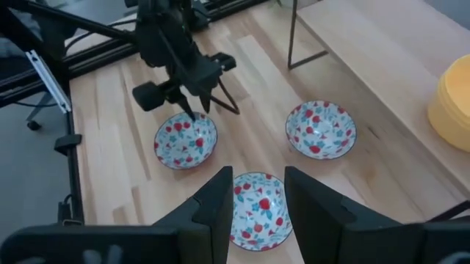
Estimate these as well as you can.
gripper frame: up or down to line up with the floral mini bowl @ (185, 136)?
down
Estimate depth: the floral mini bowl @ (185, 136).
49.2 cm
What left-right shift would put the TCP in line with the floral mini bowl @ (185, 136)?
11.6 cm to the left
